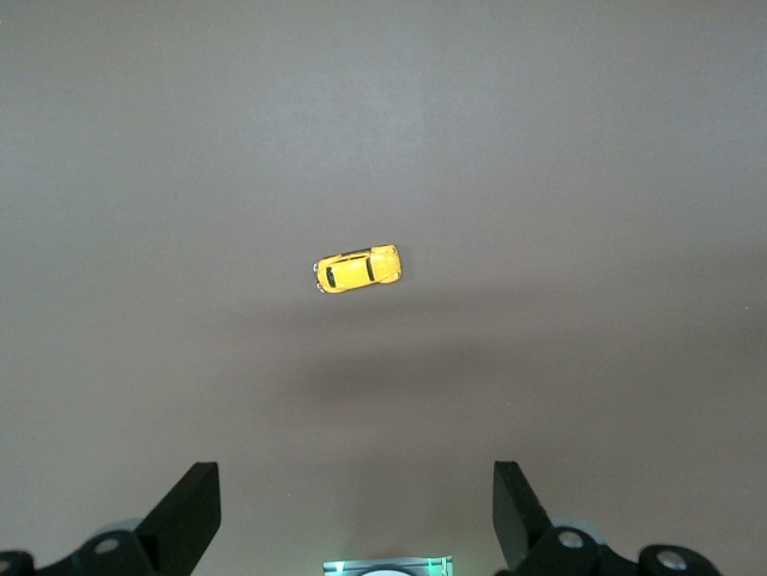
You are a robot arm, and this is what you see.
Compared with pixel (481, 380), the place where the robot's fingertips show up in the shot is lower.
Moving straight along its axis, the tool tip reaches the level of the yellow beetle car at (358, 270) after 41 cm.
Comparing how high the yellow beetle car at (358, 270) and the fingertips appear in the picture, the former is higher.
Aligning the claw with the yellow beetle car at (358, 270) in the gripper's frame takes 3 cm to the left and 5 cm up.
